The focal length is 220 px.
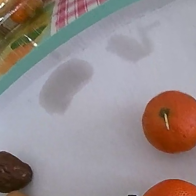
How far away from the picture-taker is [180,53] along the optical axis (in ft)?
0.49

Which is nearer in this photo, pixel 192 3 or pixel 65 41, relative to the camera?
pixel 192 3

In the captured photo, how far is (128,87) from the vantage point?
158mm

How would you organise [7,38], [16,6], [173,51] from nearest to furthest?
[173,51] < [16,6] < [7,38]

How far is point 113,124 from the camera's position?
0.498ft

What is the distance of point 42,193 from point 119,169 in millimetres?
70

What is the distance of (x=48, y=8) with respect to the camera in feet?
0.94

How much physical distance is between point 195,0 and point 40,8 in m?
0.21

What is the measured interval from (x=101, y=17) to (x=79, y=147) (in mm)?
106

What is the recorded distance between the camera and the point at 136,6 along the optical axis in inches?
6.95

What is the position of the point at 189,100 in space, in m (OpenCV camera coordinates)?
(0.046, 0.001, 0.107)

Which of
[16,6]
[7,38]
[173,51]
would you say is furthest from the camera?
[7,38]

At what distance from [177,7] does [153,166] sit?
0.436 feet

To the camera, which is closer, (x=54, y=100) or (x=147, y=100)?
(x=147, y=100)

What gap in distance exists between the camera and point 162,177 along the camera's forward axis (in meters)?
0.12

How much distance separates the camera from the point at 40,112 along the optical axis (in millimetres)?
194

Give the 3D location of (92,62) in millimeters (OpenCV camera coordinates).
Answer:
(-6, -30, 186)

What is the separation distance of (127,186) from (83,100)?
0.07 metres

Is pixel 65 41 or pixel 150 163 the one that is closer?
pixel 150 163

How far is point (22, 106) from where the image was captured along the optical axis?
21.1 cm

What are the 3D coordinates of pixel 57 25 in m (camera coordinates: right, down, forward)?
(-0.050, -0.082, 0.240)

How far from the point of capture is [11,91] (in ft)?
0.71

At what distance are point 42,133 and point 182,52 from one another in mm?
127
